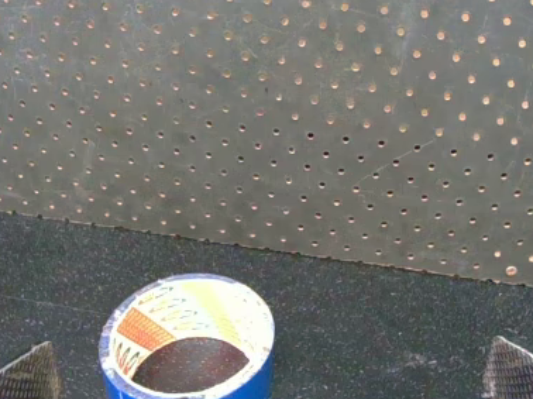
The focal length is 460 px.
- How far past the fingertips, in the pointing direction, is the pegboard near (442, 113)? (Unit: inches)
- 9.3 in.
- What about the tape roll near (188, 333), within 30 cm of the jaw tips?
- Yep.
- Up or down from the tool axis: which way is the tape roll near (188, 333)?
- Down.
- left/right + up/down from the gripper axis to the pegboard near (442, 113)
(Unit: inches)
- Right 4.4 in / down 0.8 in.
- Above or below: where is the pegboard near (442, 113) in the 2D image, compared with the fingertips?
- Above.
